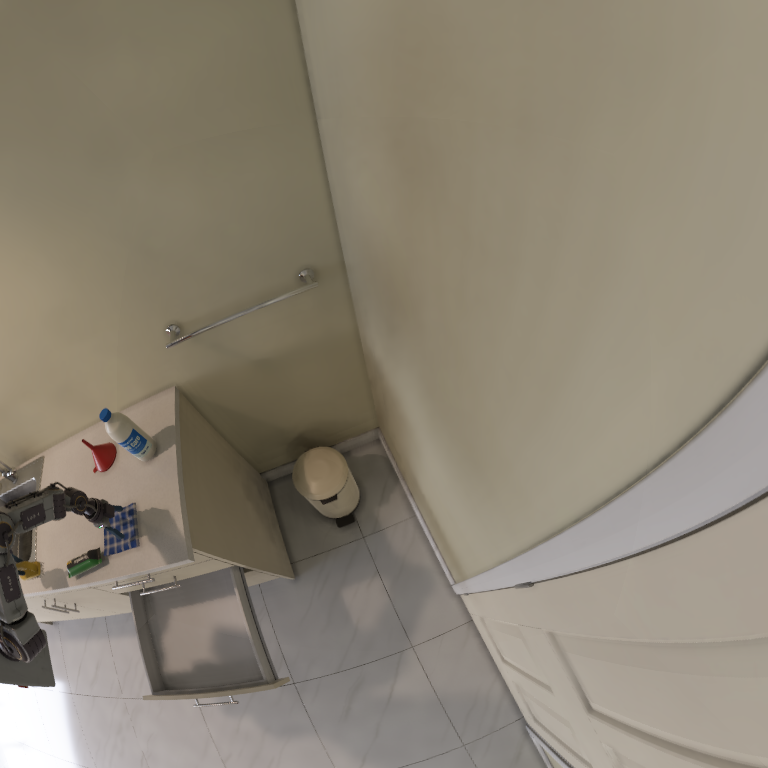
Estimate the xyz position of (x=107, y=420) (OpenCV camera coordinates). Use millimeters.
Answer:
(-770, 102, 726)

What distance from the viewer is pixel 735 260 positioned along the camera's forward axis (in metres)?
0.088

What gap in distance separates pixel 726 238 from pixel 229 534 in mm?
1297

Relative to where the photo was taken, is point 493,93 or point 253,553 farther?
point 253,553

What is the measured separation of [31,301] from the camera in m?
0.576

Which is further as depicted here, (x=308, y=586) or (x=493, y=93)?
(x=308, y=586)

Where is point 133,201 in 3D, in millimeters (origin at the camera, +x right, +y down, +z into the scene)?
(-607, -442, 584)

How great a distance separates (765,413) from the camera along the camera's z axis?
8.4 cm

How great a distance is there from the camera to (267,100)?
555 mm

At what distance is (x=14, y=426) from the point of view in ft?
2.537

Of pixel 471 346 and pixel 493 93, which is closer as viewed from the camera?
pixel 493 93

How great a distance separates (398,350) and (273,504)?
1.330 m

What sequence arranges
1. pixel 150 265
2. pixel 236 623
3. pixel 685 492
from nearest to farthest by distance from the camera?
pixel 685 492, pixel 150 265, pixel 236 623

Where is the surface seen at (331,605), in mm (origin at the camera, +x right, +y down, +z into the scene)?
(-249, 1050, 1366)

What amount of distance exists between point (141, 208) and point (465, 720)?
7.188 feet

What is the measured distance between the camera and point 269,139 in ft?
2.075

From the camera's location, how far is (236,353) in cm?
108.1

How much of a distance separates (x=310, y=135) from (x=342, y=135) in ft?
0.699

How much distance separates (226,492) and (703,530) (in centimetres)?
134.2

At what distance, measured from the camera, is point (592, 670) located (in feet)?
1.060

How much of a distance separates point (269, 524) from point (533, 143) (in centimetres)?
169.1

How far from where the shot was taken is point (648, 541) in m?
0.185

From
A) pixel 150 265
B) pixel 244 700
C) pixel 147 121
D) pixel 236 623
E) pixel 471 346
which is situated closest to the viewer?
pixel 471 346
